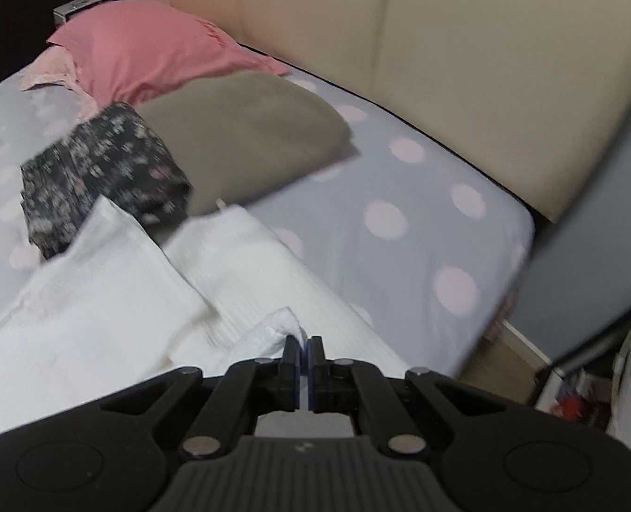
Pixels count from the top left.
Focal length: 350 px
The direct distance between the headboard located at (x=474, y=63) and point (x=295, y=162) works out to 13.9 inches.
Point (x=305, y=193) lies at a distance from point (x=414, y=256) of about 7.2 inches.
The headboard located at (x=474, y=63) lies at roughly 18.8 inches from the camera.
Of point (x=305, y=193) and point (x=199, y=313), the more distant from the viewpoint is point (x=305, y=193).
